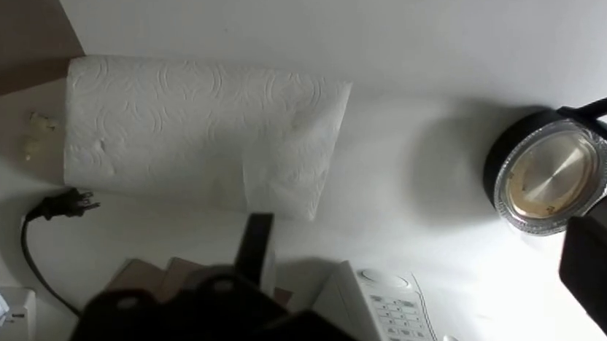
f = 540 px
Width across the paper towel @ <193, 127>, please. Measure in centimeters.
15.6 cm
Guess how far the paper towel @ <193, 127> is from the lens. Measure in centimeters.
54.1 cm
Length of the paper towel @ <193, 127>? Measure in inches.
10.9 in
